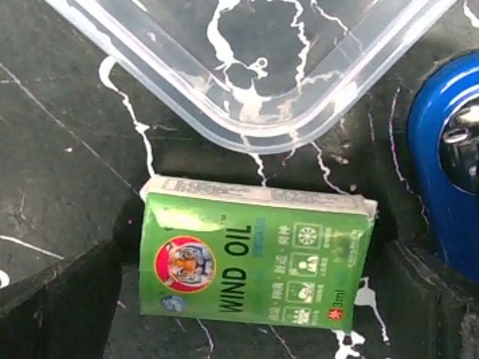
Figure out the distance from the fingertips to the green Wind Oil box at <240, 253>. No need to be exact. Answer: around 2 cm
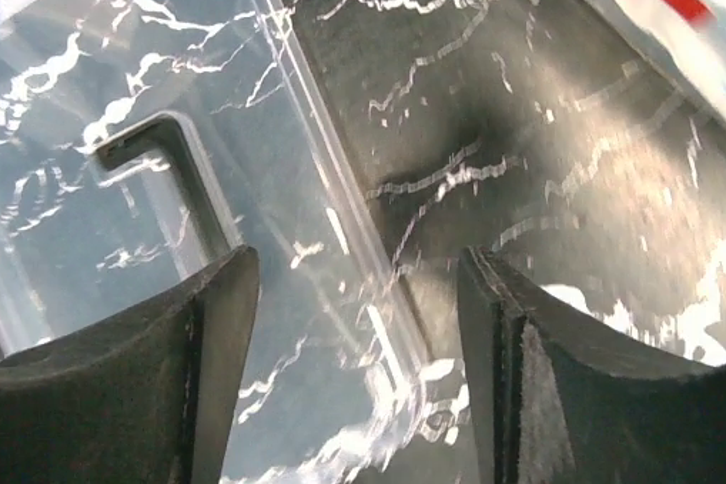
Figure out the distance from the fingertips to the lid at <121, 137>. No need to be exact. Answer: around 12 cm
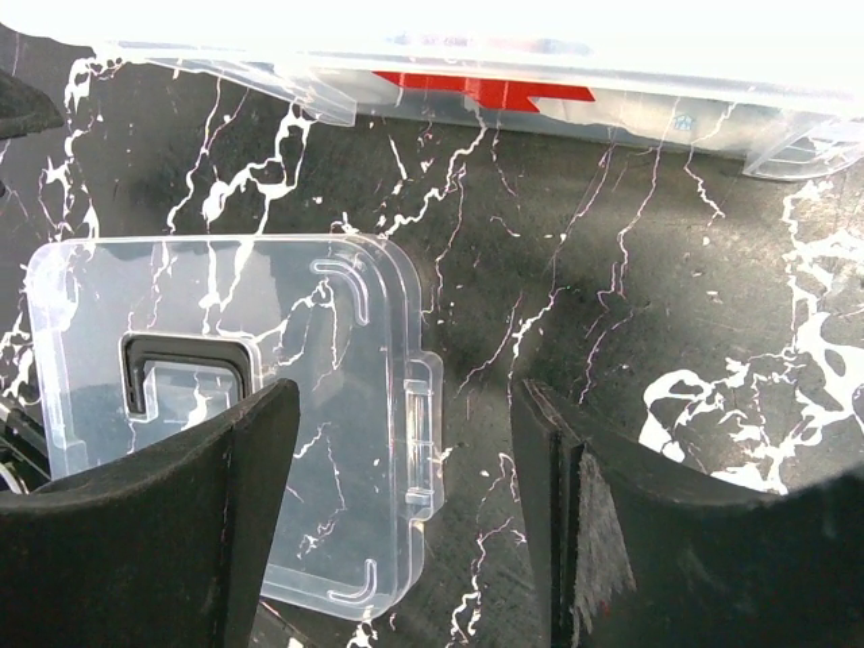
Figure out the distance from the fingertips to the lid at <205, 336>. No need to be exact. Answer: around 15 cm
